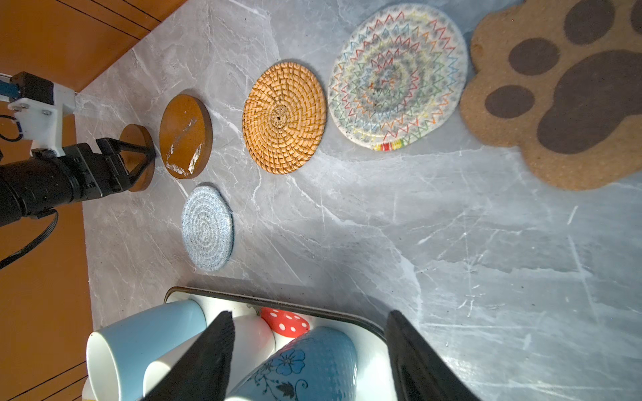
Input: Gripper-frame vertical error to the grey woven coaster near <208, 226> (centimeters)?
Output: 8.6cm down
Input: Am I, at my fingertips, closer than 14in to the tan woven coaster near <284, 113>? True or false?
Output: True
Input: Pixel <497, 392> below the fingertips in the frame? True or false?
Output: True
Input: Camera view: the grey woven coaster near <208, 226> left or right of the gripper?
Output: Left
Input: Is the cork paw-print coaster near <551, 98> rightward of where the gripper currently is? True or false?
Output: True
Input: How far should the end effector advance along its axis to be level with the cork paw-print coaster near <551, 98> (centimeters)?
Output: Approximately 8.4cm
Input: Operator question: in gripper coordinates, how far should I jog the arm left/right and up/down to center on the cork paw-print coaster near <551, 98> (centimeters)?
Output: 14.8cm to the right / 7.5cm up
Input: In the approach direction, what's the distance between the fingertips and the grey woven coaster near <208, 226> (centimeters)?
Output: Approximately 19.4cm
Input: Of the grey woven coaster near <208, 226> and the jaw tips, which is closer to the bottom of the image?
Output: The jaw tips
